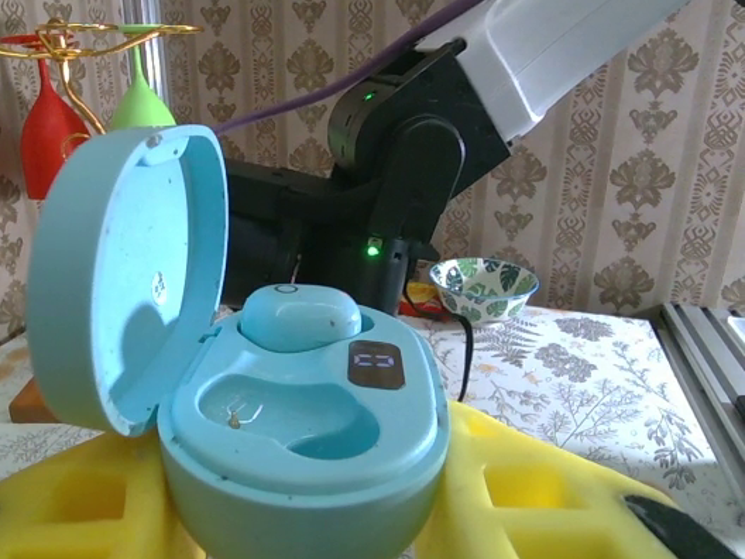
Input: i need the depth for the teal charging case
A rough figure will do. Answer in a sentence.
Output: In camera coordinates, the teal charging case has a depth of 3 inches.
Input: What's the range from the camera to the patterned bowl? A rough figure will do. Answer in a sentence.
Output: Judging by eye, the patterned bowl is 27 inches from the camera.
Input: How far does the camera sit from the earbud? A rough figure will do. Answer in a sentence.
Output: The distance between the camera and the earbud comes out to 4 inches.
